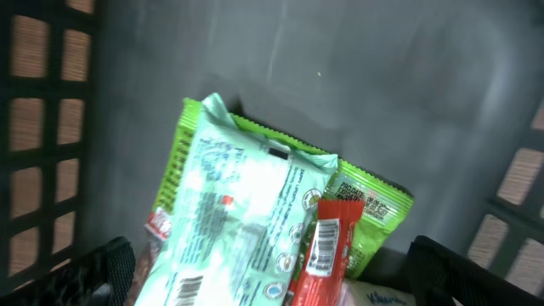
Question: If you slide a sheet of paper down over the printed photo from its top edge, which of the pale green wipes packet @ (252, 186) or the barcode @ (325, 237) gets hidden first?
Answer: The pale green wipes packet

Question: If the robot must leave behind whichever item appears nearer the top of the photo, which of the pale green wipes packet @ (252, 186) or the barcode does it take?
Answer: The barcode

